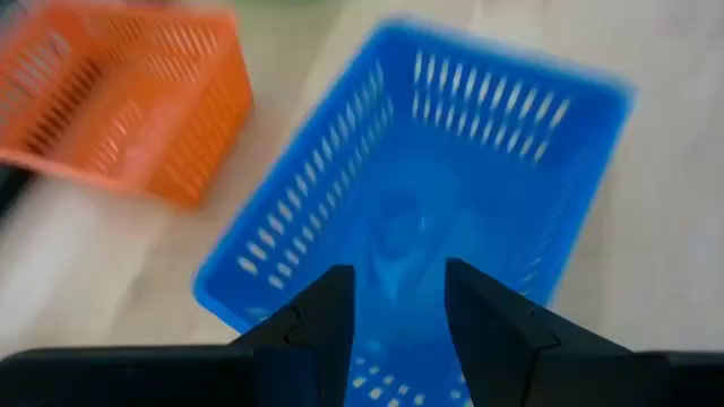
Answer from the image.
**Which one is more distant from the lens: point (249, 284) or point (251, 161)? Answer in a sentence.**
Between point (251, 161) and point (249, 284), the one that lies farther from the camera is point (251, 161).

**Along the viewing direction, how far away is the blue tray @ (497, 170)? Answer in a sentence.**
In this image, the depth of the blue tray @ (497, 170) is roughly 197mm.

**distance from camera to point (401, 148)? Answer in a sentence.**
From the look of it, point (401, 148) is 212mm from the camera.

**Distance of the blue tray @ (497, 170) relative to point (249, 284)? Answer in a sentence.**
In the real scene, point (249, 284) and the blue tray @ (497, 170) are separated by 138mm, point to point.

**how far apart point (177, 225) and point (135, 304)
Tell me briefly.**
The 3D distance between point (177, 225) and point (135, 304) comes to 49mm.

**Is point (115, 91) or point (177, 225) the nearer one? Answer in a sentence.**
Of the two, point (115, 91) and point (177, 225), the one nearest the camera is point (177, 225).

